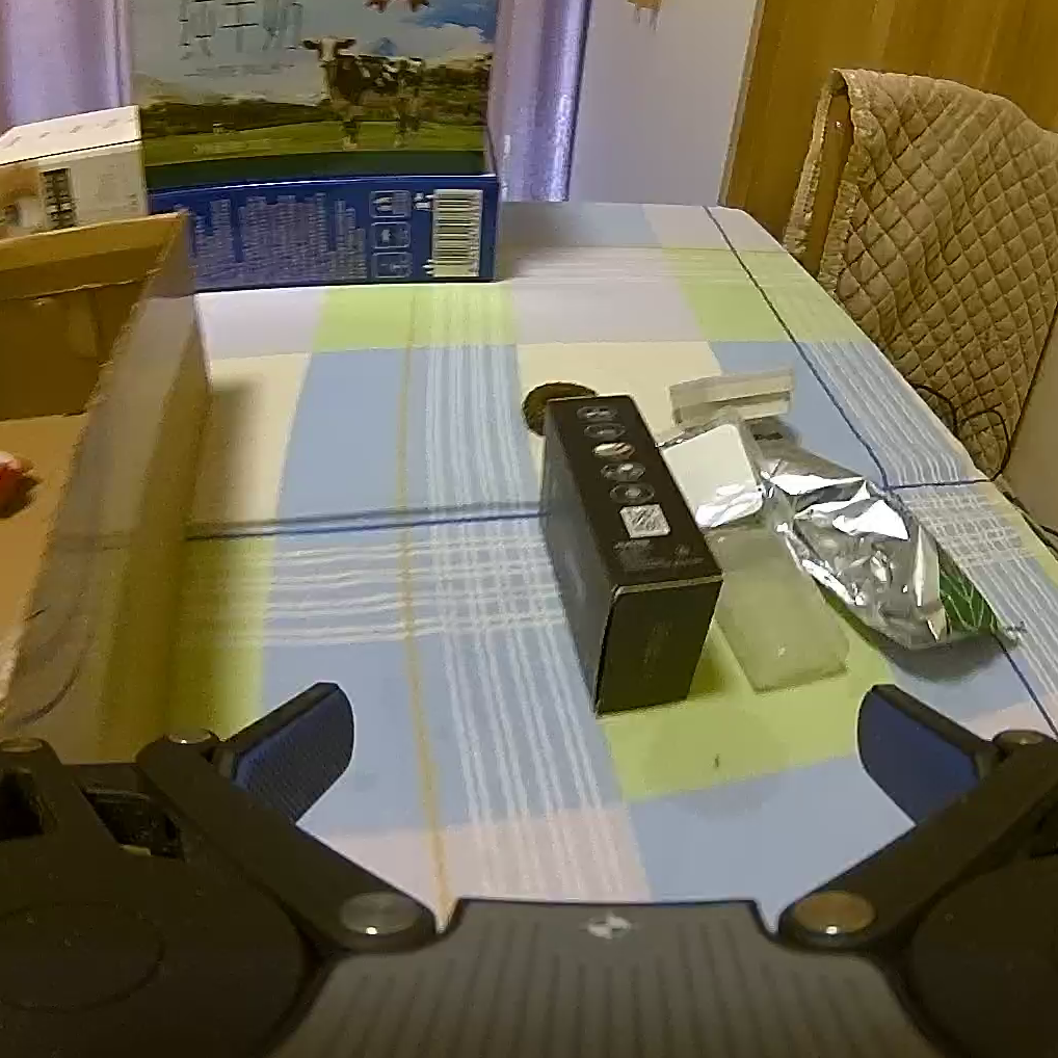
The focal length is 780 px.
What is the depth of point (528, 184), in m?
1.538
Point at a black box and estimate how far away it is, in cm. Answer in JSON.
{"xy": [631, 559], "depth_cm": 28.9}
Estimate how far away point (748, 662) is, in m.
0.356
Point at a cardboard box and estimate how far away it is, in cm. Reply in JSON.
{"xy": [36, 620], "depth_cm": 17.1}
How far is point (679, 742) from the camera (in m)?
0.320
